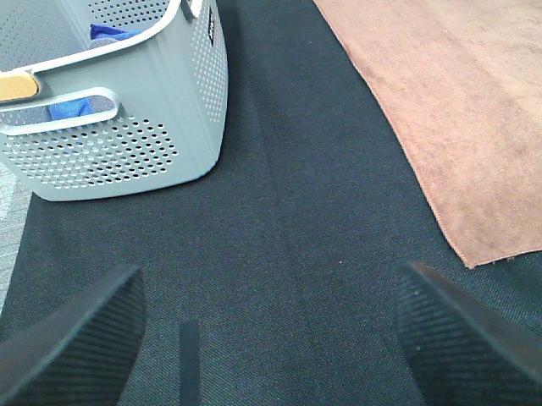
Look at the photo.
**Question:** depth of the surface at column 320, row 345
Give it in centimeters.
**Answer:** Somewhere near 34.3 centimeters.

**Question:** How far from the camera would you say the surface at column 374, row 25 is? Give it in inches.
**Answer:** Somewhere near 24.2 inches.

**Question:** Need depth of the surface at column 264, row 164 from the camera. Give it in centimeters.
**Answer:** The camera is 47.9 centimeters from the surface at column 264, row 164.

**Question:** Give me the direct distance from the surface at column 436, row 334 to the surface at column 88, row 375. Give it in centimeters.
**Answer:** approx 7.6 centimeters

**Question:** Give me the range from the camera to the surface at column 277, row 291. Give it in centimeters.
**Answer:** Approximately 37.8 centimeters.

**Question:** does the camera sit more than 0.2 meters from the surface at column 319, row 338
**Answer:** yes

